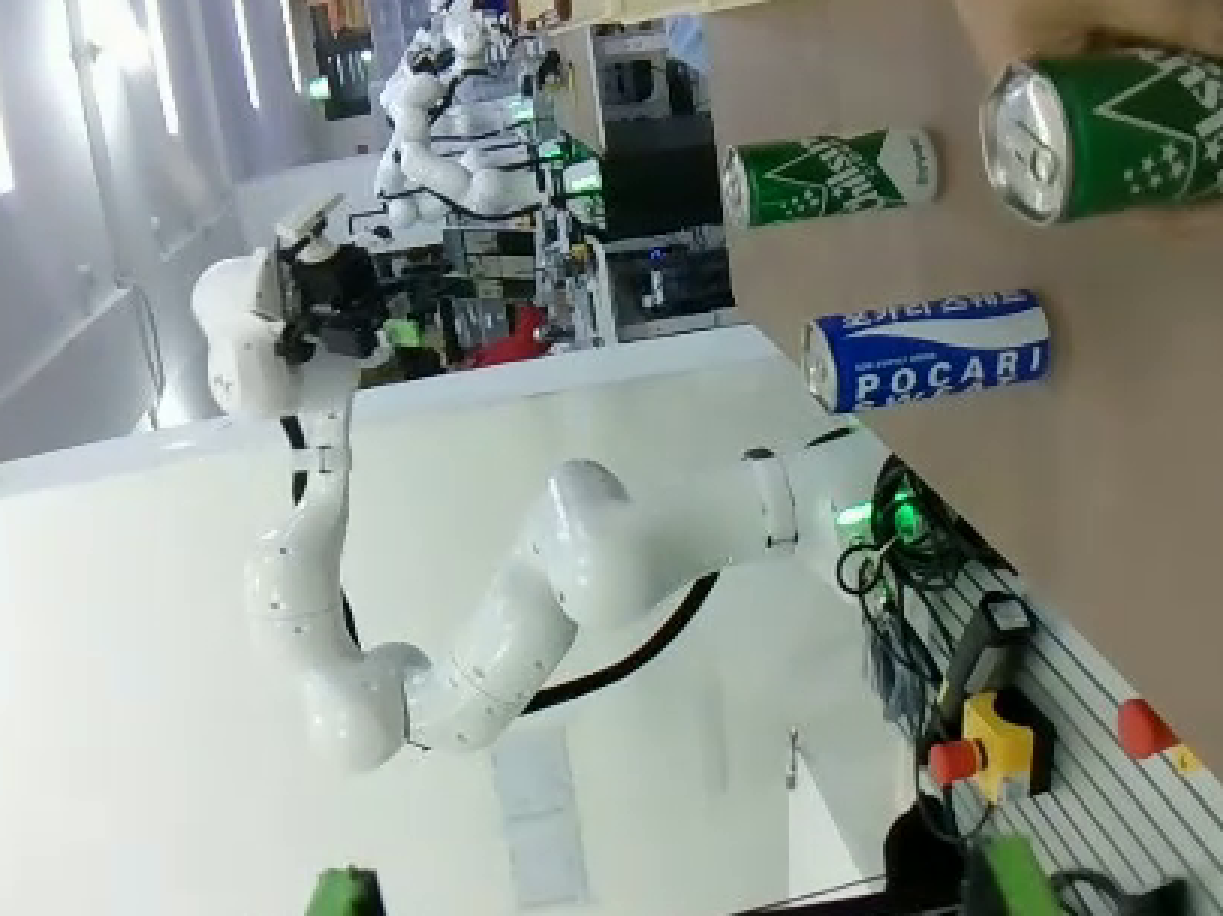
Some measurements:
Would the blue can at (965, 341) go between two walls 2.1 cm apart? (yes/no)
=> no
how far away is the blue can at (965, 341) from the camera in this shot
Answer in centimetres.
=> 53.8 cm
